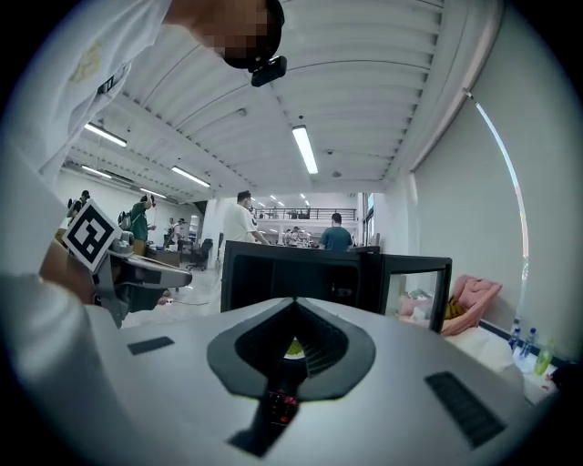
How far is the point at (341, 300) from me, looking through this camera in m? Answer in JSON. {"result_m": 0.33}
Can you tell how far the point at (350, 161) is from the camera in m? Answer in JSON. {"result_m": 2.55}
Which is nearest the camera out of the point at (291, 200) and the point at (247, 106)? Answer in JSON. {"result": "point at (247, 106)"}
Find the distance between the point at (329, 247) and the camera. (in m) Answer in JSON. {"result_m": 2.30}
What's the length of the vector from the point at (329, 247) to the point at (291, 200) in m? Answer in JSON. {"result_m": 2.36}
